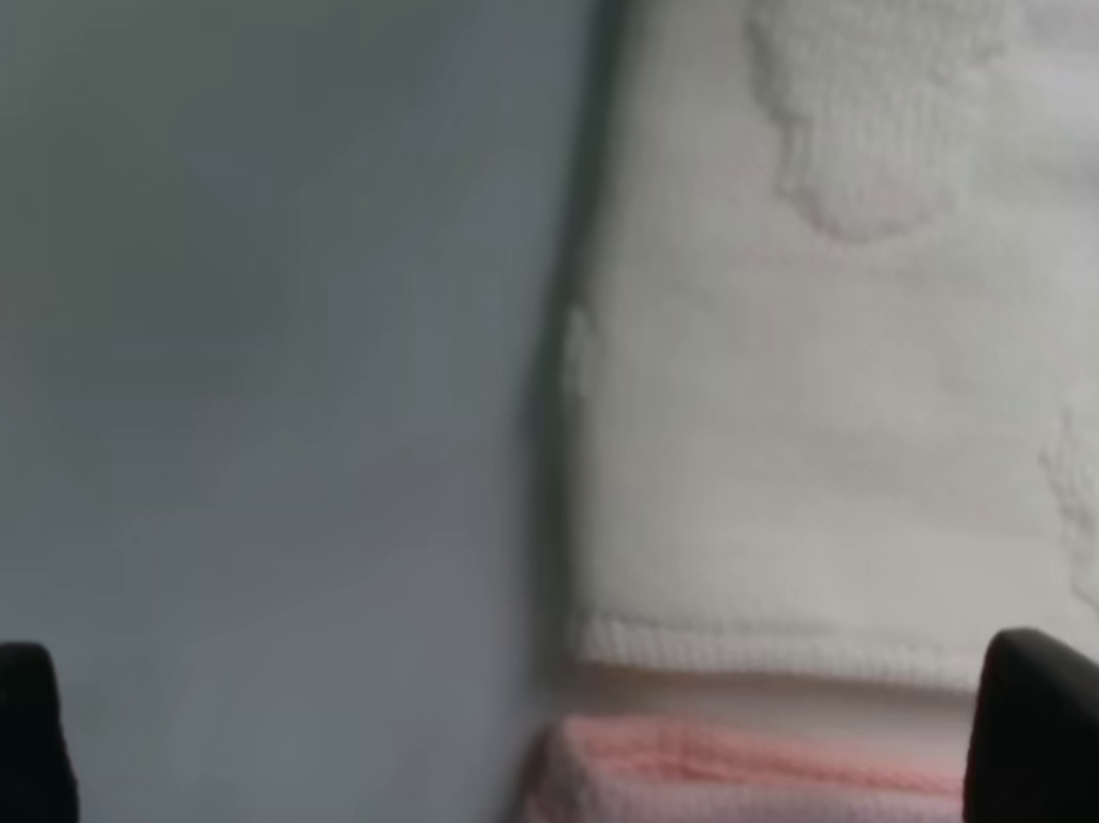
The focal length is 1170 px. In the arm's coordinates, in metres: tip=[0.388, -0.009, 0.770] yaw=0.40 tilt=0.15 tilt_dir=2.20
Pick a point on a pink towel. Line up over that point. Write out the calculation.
Pink towel: pixel (633, 771)
Where the gripper would land: (506, 539)
Error right in the picture ≈ 0.015 m
Error up in the picture ≈ -0.025 m
Picture right, in the arm's axes = (cos(yaw), sin(yaw)) = (cos(0.40), sin(0.40)) = (0.921, 0.389)
Picture up, in the arm's axes = (-sin(yaw), cos(yaw)) = (-0.389, 0.921)
Move = error right * picture right + error up * picture up = 0.015 * (0.921, 0.389) + (-0.025) * (-0.389, 0.921) = (0.024, -0.017) m
Target = tip + move = (0.388, -0.009) + (0.024, -0.017) = (0.412, -0.026) m
Distance to move = sqrt(0.024^2 + (-0.017)^2) = 0.029 m
Lined up before moving (within 0.02 m)? 0.029 >= 0.02, so no
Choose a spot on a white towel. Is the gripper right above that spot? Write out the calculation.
White towel: pixel (835, 345)
Where the gripper would land: (506, 539)
Error right in the picture ≈ 0.039 m
Error up in the picture ≈ 0.027 m
Picture right, in the arm's axes = (cos(yaw), sin(yaw)) = (cos(0.40), sin(0.40)) = (0.921, 0.389)
Picture up, in the arm's axes = (-sin(yaw), cos(yaw)) = (-0.389, 0.921)
Move = error right * picture right + error up * picture up = 0.039 * (0.921, 0.389) + 0.027 * (-0.389, 0.921) = (0.025, 0.040) m
Target = tip + move = (0.388, -0.009) + (0.025, 0.040) = (0.413, 0.031) m
Distance to move = sqrt(0.025^2 + 0.040^2) = 0.047 m
Lined up (within 0.02 m)? 0.047 >= 0.02, so no
